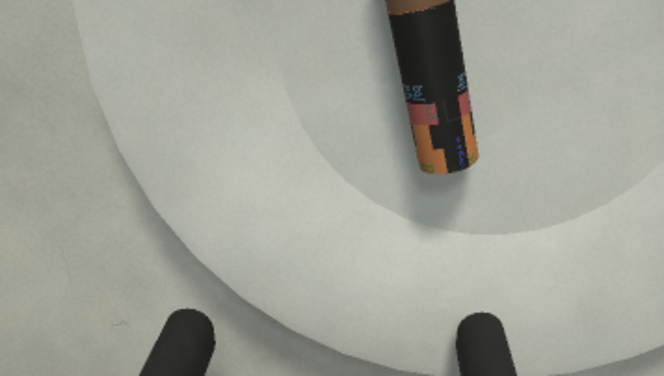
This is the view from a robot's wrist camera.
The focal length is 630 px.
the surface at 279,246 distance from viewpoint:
163 millimeters
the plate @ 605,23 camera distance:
138 millimeters
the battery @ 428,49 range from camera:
132 millimeters
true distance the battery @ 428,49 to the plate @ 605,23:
42 millimeters
